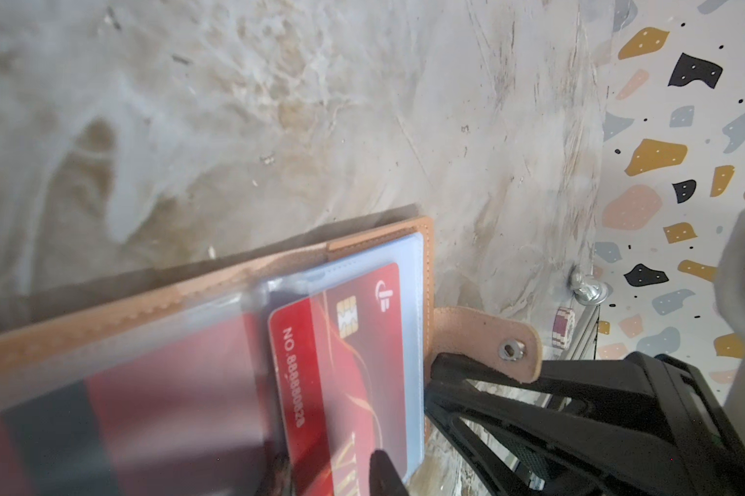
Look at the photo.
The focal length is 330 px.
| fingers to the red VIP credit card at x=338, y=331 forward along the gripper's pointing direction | 0.017 meters. |
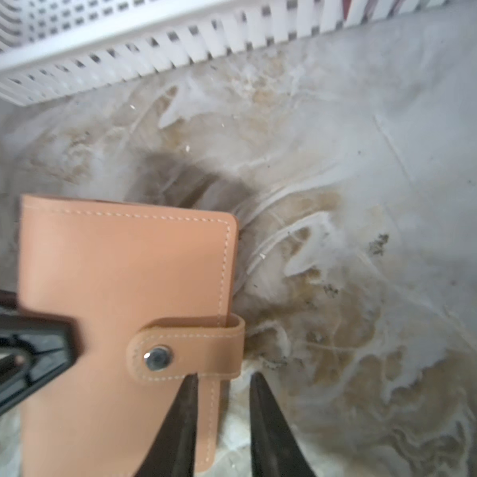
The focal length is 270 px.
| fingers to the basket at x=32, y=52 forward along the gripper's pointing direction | 0.068 meters. |
